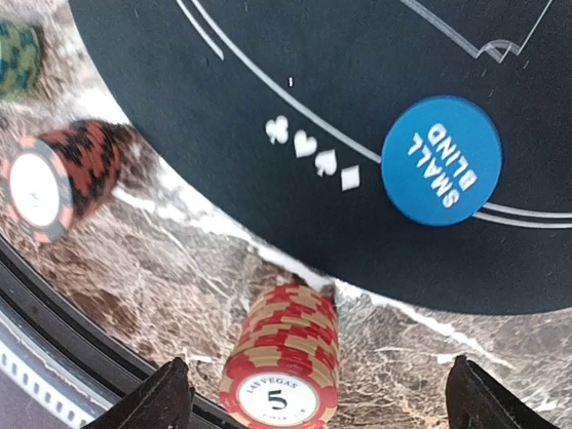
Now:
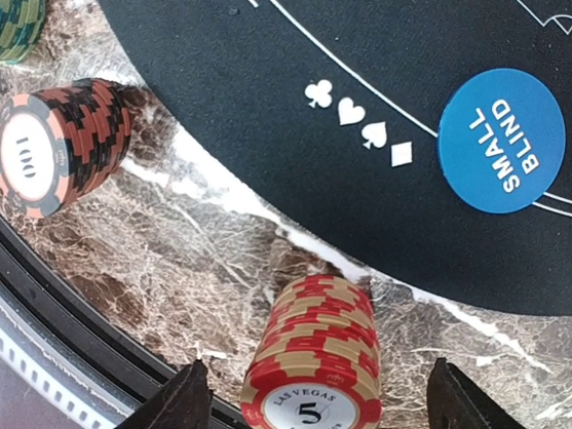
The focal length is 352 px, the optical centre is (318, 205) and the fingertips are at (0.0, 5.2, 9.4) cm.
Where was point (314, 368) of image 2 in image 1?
[276, 359]
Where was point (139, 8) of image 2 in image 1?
[123, 59]
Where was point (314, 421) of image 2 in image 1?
[282, 407]
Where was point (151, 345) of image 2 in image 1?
[144, 352]
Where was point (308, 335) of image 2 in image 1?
[273, 333]
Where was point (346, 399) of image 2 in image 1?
[306, 387]
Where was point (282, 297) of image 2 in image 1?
[256, 304]
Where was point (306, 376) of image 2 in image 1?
[271, 366]
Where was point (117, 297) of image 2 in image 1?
[113, 310]
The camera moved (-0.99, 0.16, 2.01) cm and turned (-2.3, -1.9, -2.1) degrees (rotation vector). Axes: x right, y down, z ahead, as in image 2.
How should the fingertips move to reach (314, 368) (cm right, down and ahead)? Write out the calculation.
Same point in image 1: (276, 359)
Lens distortion: too large to triangulate
Estimated depth ≈ 8.1 cm
Right of the camera ≈ -0.1 cm
Down from the camera ≈ 4.0 cm
From the fingertips = (right, down, depth) - fingertips = (-0.1, 4.0, 8.1) - (0.0, 5.2, 9.4) = (-0.1, -1.2, -1.3) cm
Between the fingers? maybe
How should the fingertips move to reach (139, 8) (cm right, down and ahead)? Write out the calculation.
Same point in image 1: (123, 59)
Lens distortion: too large to triangulate
Estimated depth ≈ 9.9 cm
Right of the camera ≈ -6.3 cm
Down from the camera ≈ -6.9 cm
From the fingertips = (right, down, depth) - fingertips = (-6.3, -6.9, 9.9) - (0.0, 5.2, 9.4) = (-6.3, -12.1, 0.5) cm
Between the fingers? no
